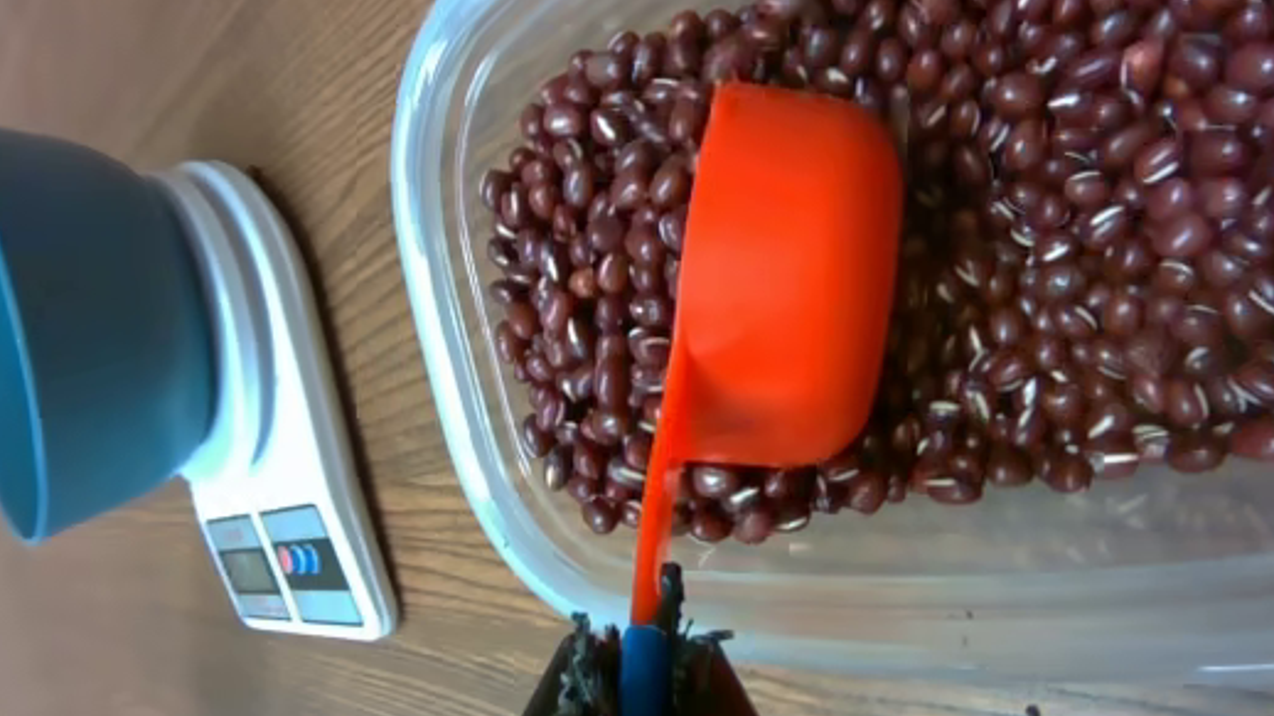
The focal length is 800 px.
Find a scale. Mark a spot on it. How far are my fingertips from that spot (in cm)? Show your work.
Where the fingertips would meet: at (663, 678), depth ≈ 9.5 cm
Scale: at (269, 471), depth ≈ 34.3 cm
Forward = object depth − fingertip depth = 34.3 − 9.5 = 24.8 cm
Right of the fingertips ≈ -17.1 cm
Down from the fingertips ≈ 0.2 cm
Total distance = √(forward² + right² + down²) = √(24.8² + (-17.1)² + 0.2²) = 30.1 cm
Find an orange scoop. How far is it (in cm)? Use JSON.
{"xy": [795, 212], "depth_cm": 11.2}
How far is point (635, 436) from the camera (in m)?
0.15
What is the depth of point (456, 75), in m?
0.14
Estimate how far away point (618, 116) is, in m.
0.14
